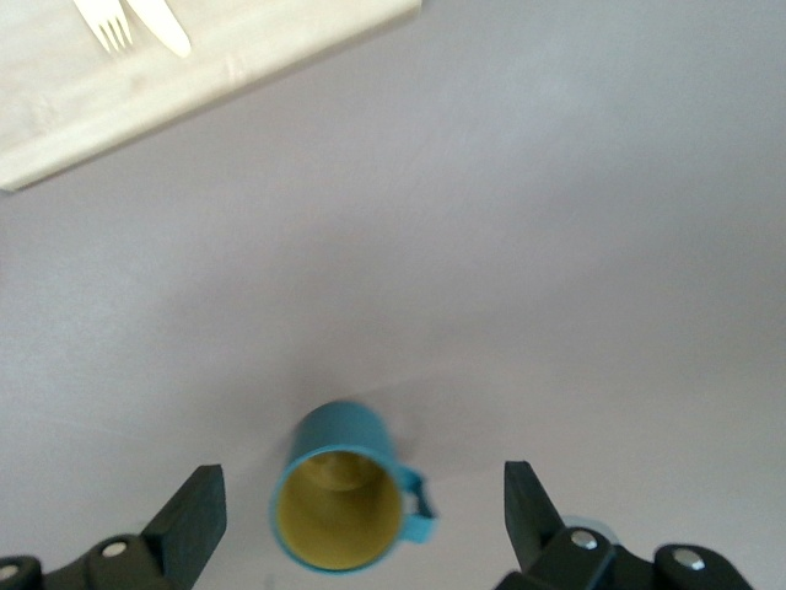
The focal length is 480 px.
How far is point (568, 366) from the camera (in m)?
0.39
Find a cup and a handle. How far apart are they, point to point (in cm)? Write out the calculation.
Cup: at (345, 503), depth ≈ 34.6 cm
Handle: at (419, 523), depth ≈ 28.8 cm
Difference across the image ≈ 5.3 cm
Depth difference = 34.6 - 28.8 = 5.8 cm
Straight-line distance = sqrt(difference across the image^2 + depth difference^2) = sqrt(5.3^2 + 5.8^2) = 7.9 cm
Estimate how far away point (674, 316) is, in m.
0.39
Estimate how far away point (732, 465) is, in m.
0.41
